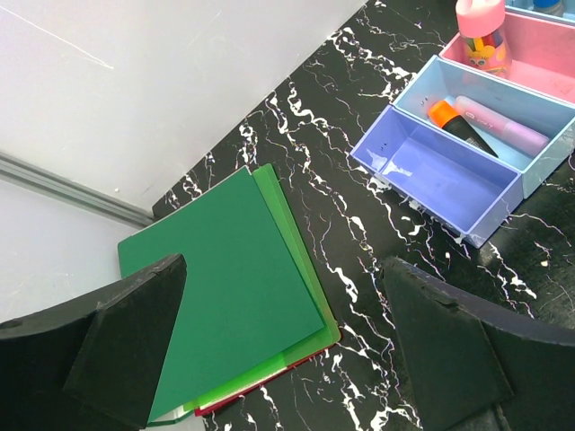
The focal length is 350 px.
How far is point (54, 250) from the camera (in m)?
0.53
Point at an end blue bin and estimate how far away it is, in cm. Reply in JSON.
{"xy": [465, 189], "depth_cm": 40.7}
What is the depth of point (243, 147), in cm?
65.7
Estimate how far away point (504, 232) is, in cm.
37.5
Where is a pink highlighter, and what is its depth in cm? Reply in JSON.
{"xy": [514, 134], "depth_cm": 38.0}
